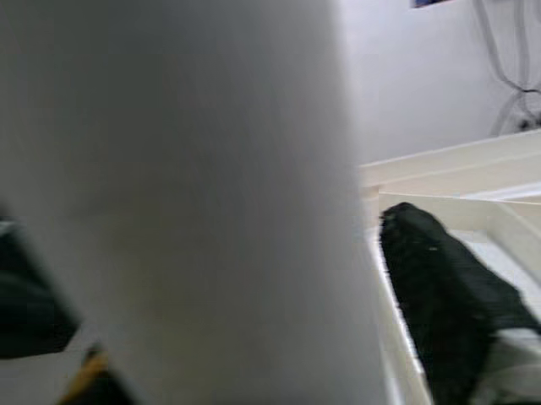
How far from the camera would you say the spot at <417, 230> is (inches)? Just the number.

3.2

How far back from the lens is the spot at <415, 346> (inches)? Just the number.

2.9

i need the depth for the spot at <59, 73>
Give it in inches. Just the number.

1.8

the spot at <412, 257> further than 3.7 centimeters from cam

Yes.

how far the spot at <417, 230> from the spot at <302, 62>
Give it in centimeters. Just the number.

4.9

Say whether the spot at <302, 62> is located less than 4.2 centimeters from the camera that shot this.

No.

